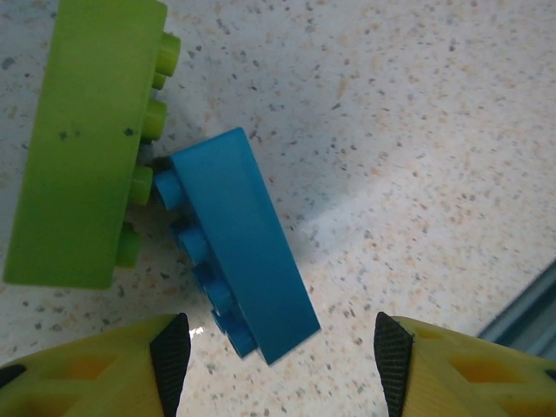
lens-to-surface at [522, 272] distance: 209 mm
Euclidean distance the longer green brick located at [87, 148] to the blue brick located at [239, 239]: 39 mm
farther item, the surface at [408, 51] vs the blue brick located at [239, 239]: the surface at [408, 51]
